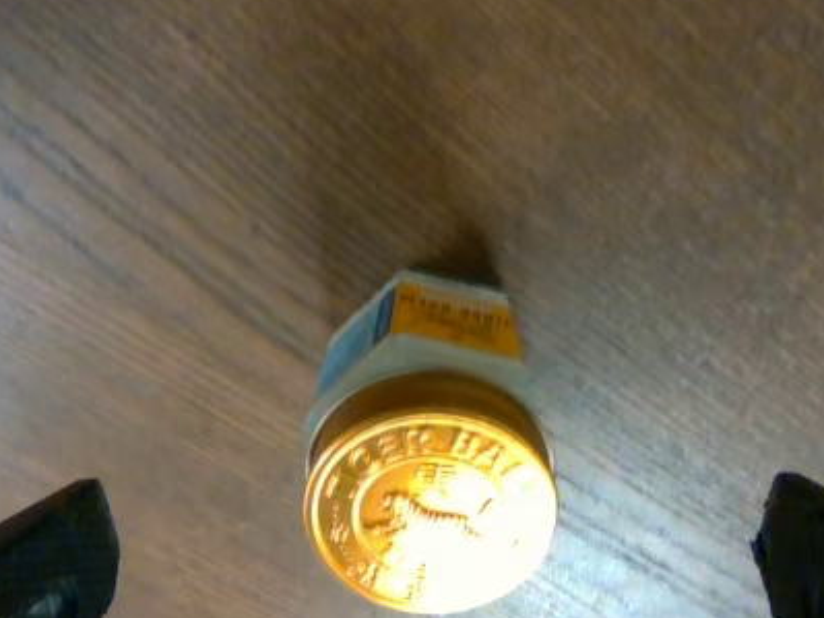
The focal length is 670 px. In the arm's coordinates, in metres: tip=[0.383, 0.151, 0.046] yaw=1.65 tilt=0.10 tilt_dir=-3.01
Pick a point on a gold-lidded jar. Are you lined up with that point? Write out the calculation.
Gold-lidded jar: at (430, 490)
Going straight down, the gripper lands at: (437, 497)
Error right in the image ≈ -0.001 m
Error up in the image ≈ 0.001 m
Image right, in the arm's axes = (cos(yaw), sin(yaw)) = (cos(1.65), sin(1.65)) = (-0.079, 0.997)
Image up, in the arm's axes = (-sin(yaw), cos(yaw)) = (-0.997, -0.079)
Move = error right * image right + error up * image up = -0.001 * (-0.079, 0.997) + 0.001 * (-0.997, -0.079) = (-0.001, -0.001) m
Target = tip + move = (0.383, 0.151) + (-0.001, -0.001) = (0.382, 0.150) m
Length of the move = sqrt((-0.001)^2 + (-0.001)^2) = 0.001 m
Lined up (within 0.02 m)? 0.001 < 0.02, so yes
